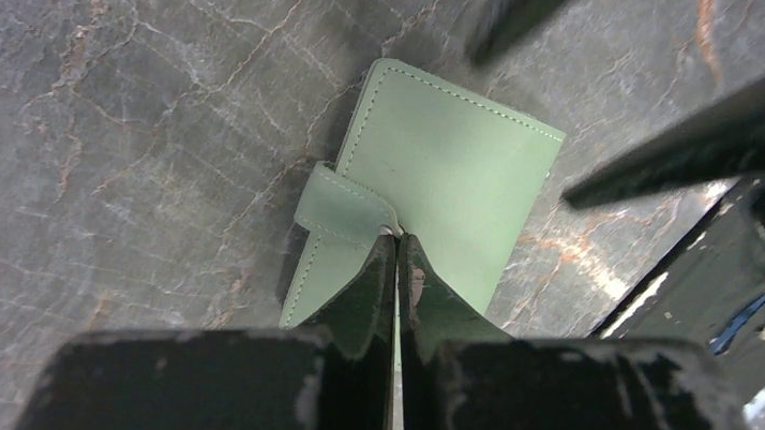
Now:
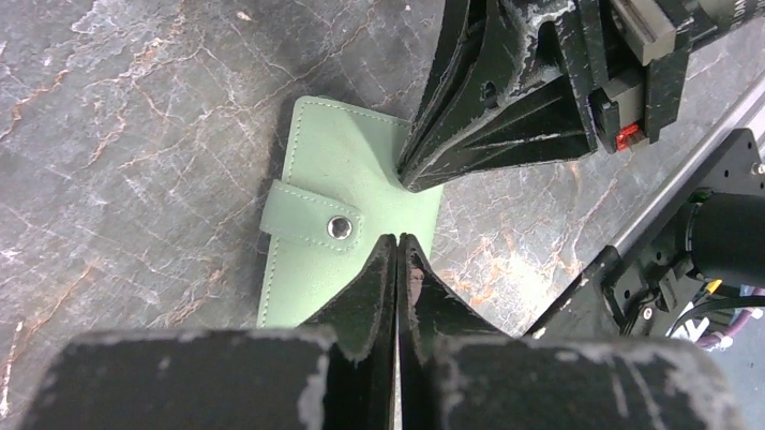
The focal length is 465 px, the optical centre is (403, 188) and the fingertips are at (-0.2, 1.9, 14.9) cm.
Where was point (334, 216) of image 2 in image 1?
[360, 207]
